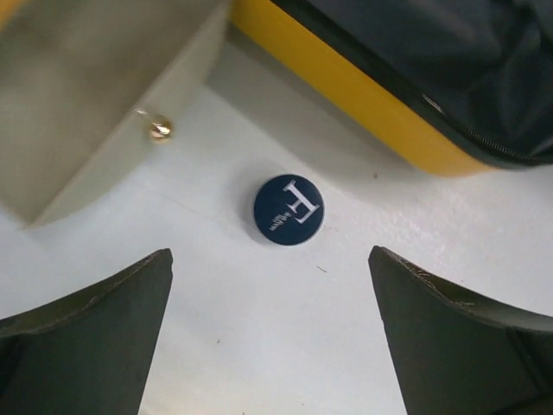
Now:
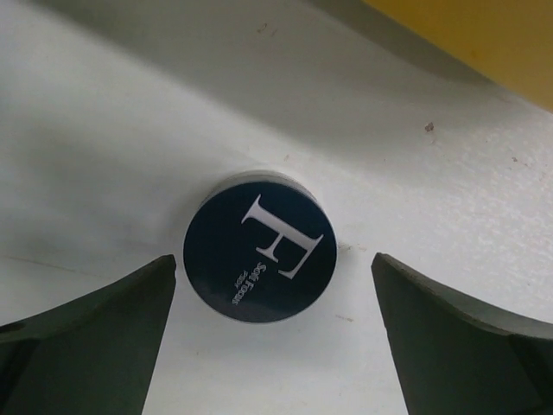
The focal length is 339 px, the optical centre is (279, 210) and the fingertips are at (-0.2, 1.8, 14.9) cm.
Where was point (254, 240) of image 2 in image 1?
[287, 200]
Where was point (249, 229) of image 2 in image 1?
[286, 194]
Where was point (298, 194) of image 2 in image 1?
[311, 184]
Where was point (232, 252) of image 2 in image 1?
[277, 204]
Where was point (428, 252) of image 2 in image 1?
[370, 239]
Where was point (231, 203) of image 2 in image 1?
[281, 181]
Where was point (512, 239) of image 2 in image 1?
[415, 242]
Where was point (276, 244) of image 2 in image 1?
[297, 205]
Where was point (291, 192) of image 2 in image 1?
[308, 182]
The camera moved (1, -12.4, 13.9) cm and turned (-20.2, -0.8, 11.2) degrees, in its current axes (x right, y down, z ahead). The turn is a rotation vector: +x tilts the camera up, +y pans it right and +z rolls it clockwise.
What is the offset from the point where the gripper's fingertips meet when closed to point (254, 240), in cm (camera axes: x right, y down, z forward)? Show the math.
Match in image 1: (287, 200)
Lens distortion: small
Corrected for the turn = (287, 200) rotated by (20.2, 0.8, -11.2) degrees = (278, 73)
Shift in y = 73 − 240 = -167 px
Pixels from centre = 73 − 210 = -137 px
Depth = (focal length × move down − pixels from centre × move ahead) / shift = (339 × (-12.4) − (-137) × 13.9) / (-167) = (-4203.6 − (-1904.3)) / (-167) = -2299.3 / (-167) = 13.8 cm
Right of the camera = (x − centre x) × depth / focal length = (254 − 279) × 13.8 / 339 = -1.0 cm
Down from the camera = (y − centre y) × depth / focal length = (240 − 210) × 13.8 / 339 = 1.2 cm
Offset = (right, down, depth) − fingertips = (-1.0, 1.2, 13.8) − (-0.2, 1.8, 14.9) = (-0.8, -0.6, -1.1) cm
Would closing now pinch that exact spot? maybe
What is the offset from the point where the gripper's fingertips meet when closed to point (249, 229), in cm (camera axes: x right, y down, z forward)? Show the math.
Match in image 1: (286, 194)
Lens distortion: small
Corrected for the turn = (286, 194) rotated by (20.2, 0.8, -11.2) degrees = (276, 66)
Shift in y = 66 − 229 = -163 px
Pixels from centre = 66 − 210 = -144 px
Depth = (focal length × move down − pixels from centre × move ahead) / shift = (339 × (-12.4) − (-144) × 13.9) / (-163) = (-4203.6 − (-2001.6)) / (-163) = -2202 / (-163) = 13.5 cm
Right of the camera = (x − centre x) × depth / focal length = (249 − 279) × 13.5 / 339 = -1.2 cm
Down from the camera = (y − centre y) × depth / focal length = (229 − 210) × 13.5 / 339 = 0.8 cm
Offset = (right, down, depth) − fingertips = (-1.2, 0.8, 13.5) − (-0.2, 1.8, 14.9) = (-1.0, -1.0, -1.4) cm
Would closing now pinch that exact spot? maybe
